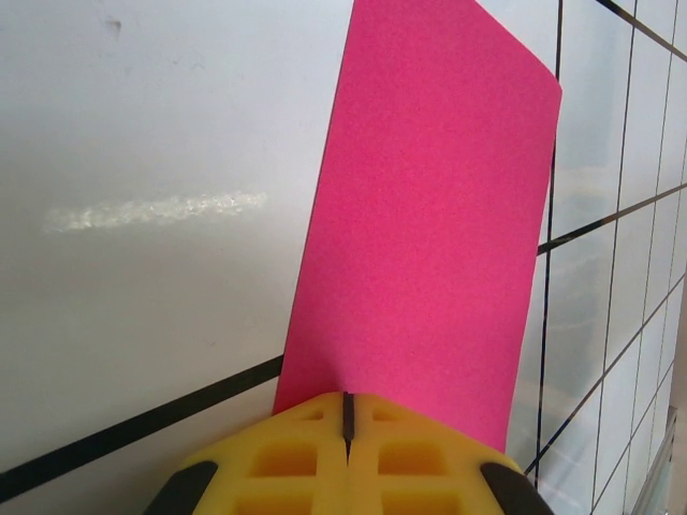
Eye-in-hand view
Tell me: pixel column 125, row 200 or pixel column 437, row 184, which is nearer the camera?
pixel column 125, row 200
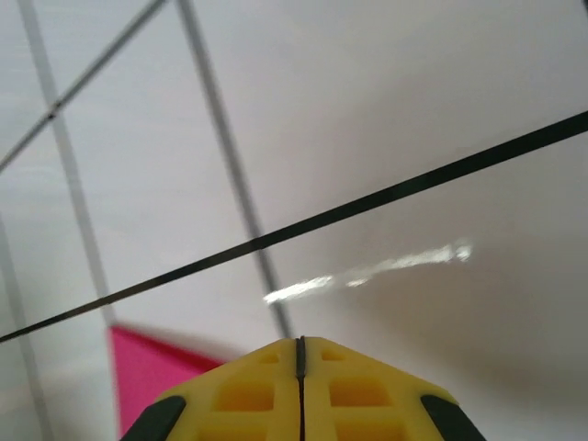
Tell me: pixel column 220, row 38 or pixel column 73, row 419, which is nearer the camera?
pixel column 220, row 38
